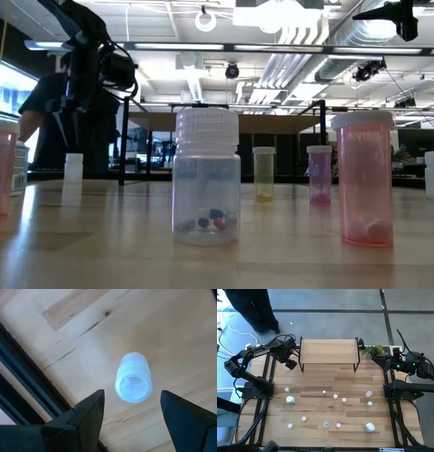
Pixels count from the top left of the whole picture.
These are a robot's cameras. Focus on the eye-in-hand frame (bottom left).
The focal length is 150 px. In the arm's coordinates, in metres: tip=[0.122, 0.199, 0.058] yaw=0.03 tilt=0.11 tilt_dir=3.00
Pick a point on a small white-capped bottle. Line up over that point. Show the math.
Small white-capped bottle: at (133, 377)
Going straight down, the gripper lands at: (136, 390)
Gap right in the image: about -0.003 m
Gap up in the image: about 0.009 m
Image right, in the arm's axes = (cos(yaw), sin(yaw)) = (cos(0.03), sin(0.03)) = (1.000, 0.030)
Image up, in the arm's axes = (-sin(yaw), cos(yaw)) = (-0.030, 1.000)
Move = gap right * image right + gap up * image up = -0.003 * (1.000, 0.030) + 0.009 * (-0.030, 1.000) = (-0.003, 0.009) m
New position = tip + move = (0.122, 0.199) + (-0.003, 0.009) = (0.119, 0.208) m
Distance to move = sqrt((-0.003)^2 + 0.009^2) = 0.009 m
Lined up before moving (within 0.02 m)? 0.009 < 0.02, so yes
